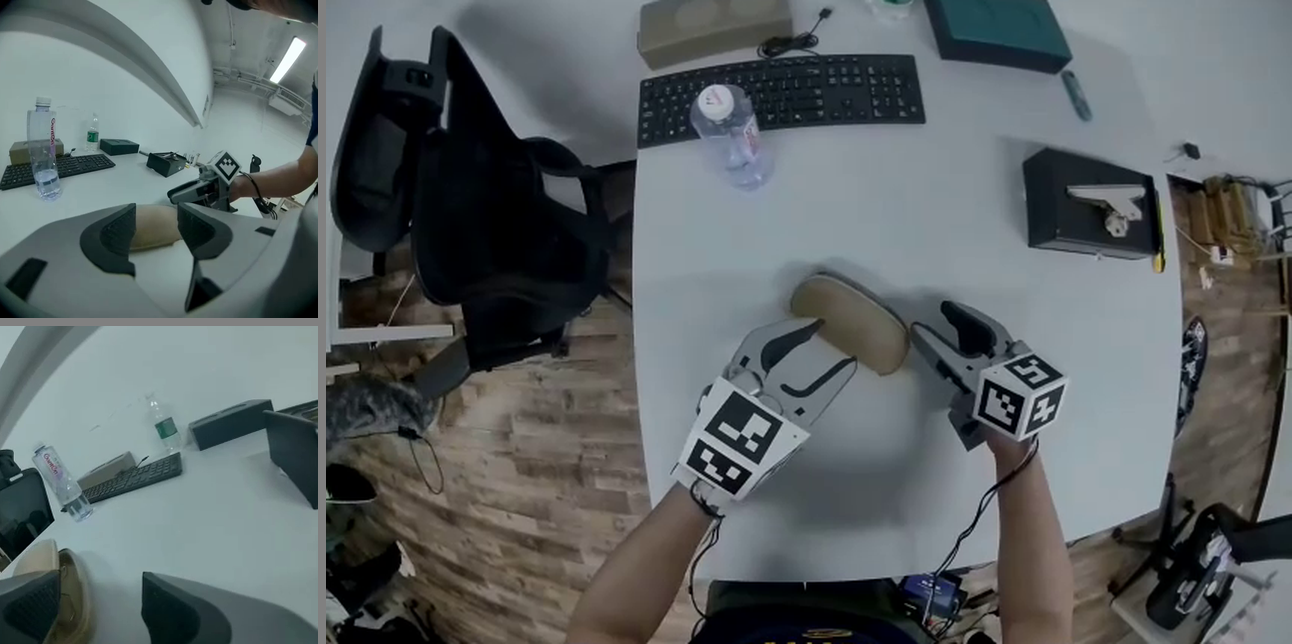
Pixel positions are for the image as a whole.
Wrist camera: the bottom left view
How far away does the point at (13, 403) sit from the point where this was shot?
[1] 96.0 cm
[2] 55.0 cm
2
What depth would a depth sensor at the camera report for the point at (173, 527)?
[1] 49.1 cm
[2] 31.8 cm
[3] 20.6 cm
3
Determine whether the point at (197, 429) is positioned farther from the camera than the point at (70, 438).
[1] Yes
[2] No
2
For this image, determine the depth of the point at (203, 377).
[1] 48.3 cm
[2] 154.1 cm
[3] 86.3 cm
1
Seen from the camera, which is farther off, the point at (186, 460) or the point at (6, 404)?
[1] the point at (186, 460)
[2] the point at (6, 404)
2
